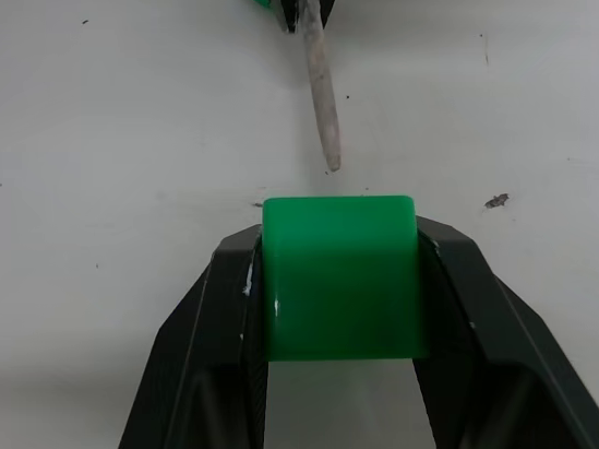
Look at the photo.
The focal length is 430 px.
How much is the width of the dark green block, in centimeters? Answer in JSON.
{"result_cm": 2.7}

What is the distance between the camera and the dark green block, in centimeters? Answer in JSON.
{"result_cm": 7.4}

